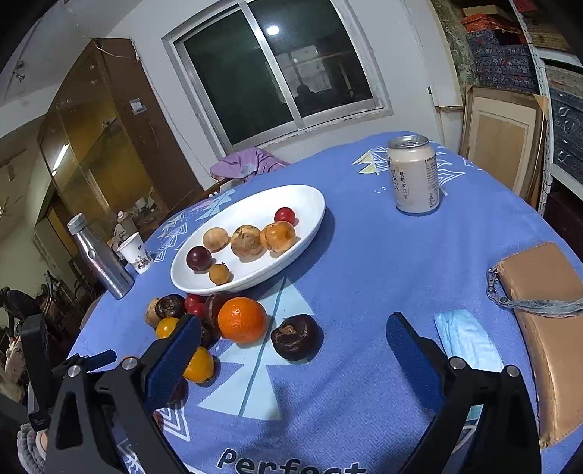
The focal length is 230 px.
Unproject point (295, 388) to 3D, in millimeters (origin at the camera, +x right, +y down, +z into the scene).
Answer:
(3, 117, 150)

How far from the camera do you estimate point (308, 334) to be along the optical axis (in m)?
0.167

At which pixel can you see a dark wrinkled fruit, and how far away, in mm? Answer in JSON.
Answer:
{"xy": [297, 337], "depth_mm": 166}

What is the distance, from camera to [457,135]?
1.101 metres

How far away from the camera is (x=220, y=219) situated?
0.436m

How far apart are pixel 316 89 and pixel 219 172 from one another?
2.661ft

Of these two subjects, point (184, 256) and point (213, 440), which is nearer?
point (213, 440)

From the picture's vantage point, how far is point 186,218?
0.654 meters

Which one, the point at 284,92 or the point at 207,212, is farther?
the point at 284,92

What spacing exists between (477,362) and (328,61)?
1.601 m

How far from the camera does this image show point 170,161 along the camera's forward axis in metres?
1.307

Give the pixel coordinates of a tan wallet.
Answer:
(550, 332)

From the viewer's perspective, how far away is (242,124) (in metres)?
1.480

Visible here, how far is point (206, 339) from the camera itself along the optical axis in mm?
210

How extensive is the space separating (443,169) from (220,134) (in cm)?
153.8

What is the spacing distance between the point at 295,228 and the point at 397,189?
0.505ft

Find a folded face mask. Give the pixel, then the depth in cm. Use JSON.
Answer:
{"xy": [468, 343], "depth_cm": 10.5}

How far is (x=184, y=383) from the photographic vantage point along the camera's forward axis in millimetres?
184

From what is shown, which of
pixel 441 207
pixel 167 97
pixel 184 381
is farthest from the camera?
pixel 167 97

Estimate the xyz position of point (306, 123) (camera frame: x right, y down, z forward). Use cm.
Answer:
(9.4, -75.2, 138.7)
